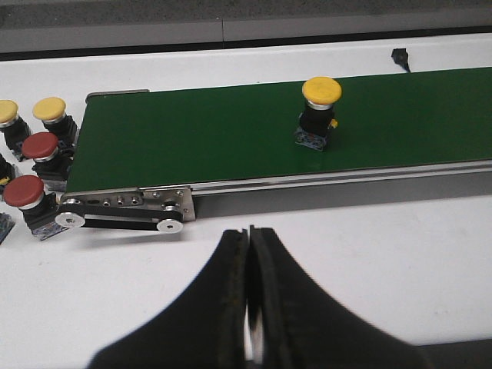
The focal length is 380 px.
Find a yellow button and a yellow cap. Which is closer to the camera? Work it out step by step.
Yellow button: at (9, 109), depth ≈ 45.6 cm
Yellow cap: at (320, 90), depth ≈ 36.7 cm
Compare the depths: 36.7 < 45.6
Closer: yellow cap
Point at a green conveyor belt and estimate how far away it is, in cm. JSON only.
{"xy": [224, 134], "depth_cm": 43.4}
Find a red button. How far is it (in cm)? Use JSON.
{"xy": [24, 190], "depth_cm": 38.1}
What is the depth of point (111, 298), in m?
0.388
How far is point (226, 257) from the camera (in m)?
0.099
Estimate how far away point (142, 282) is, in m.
0.398
